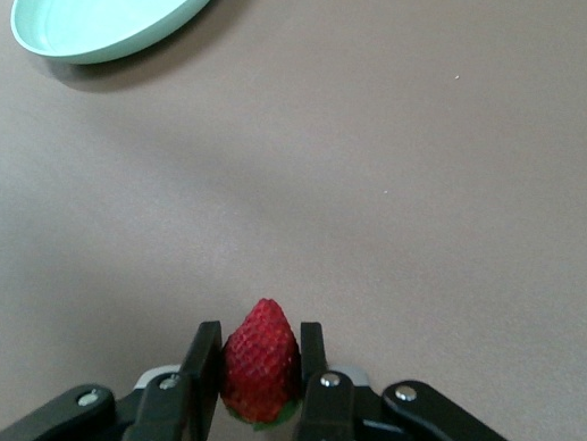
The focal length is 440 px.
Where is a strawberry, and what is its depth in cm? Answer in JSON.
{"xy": [260, 362], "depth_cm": 13.8}
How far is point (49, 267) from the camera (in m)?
0.239
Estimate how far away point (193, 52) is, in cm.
29.2
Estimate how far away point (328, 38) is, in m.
0.264
